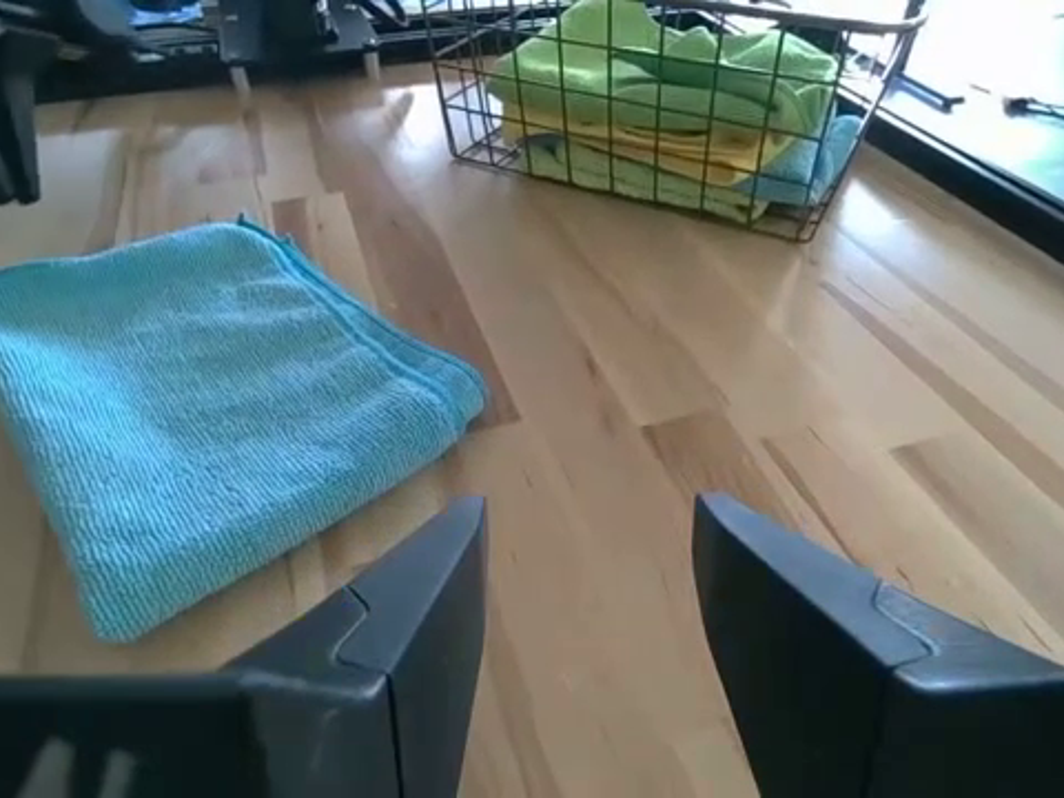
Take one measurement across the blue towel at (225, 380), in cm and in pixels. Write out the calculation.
Real span ~ 14.6 cm
Edges: (28, 471), (371, 314)
Apparent span = sqrt((371 - 28)**2 + (471 - 314)**2) = 377 px
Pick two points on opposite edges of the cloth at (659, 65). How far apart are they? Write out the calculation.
Real span ~ 19.7 cm
Edges: (506, 54), (833, 79)
Apparent span = sqrt((833 - 506)**2 + (79 - 54)**2) = 328 px
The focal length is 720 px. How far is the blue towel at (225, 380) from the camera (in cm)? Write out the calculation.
Depth = focal length * real span / apparent span = 720 * 14.6 / 377 = 27.9 cm
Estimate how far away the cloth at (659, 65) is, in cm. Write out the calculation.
Depth = focal length * real span / apparent span = 720 * 19.7 / 328 = 43.2 cm
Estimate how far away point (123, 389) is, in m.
0.29
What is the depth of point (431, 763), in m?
0.07
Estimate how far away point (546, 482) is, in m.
0.28
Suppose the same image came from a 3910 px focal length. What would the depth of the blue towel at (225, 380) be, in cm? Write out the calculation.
Depth = focal length * real span / apparent span = 3910 * 14.6 / 377 = 151.4 cm
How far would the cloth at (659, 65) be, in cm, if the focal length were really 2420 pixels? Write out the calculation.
Depth = focal length * real span / apparent span = 2420 * 19.7 / 328 = 145.3 cm
